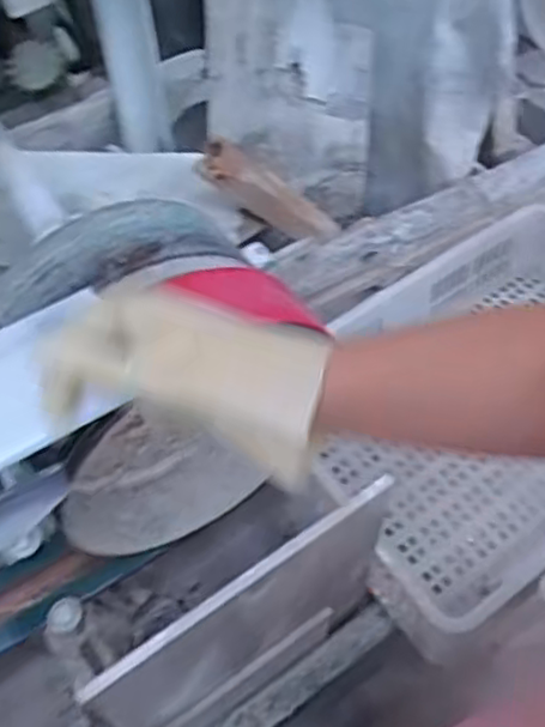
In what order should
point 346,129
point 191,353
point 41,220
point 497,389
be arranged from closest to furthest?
point 497,389 < point 191,353 < point 41,220 < point 346,129

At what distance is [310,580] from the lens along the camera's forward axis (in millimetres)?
904

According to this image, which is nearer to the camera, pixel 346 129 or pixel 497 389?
pixel 497 389

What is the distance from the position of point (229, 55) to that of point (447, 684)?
108.3cm

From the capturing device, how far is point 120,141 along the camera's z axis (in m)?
1.10

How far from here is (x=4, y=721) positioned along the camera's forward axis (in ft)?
3.88

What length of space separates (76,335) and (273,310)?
0.24 meters

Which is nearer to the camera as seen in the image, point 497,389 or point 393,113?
point 497,389

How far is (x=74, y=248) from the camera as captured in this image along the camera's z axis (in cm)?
65.5

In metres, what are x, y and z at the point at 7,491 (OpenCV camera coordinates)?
(-0.169, 0.081, 0.528)

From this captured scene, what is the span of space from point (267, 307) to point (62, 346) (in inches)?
9.61

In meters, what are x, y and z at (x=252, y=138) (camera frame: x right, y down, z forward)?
(-0.038, -0.421, 1.463)

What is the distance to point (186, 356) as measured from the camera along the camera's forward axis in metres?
0.42

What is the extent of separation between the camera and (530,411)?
370mm

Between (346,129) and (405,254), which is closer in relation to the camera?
(405,254)

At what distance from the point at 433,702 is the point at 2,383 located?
0.90 m

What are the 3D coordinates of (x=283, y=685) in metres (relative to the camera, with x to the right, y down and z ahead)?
(0.014, 0.380, 0.996)

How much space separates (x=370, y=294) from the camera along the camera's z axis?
1.26m

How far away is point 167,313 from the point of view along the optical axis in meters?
0.43

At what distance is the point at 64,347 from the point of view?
434mm

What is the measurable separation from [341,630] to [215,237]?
0.58m

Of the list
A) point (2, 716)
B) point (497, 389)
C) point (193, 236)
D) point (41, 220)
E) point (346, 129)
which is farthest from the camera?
point (346, 129)

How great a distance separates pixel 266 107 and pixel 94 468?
2.913ft
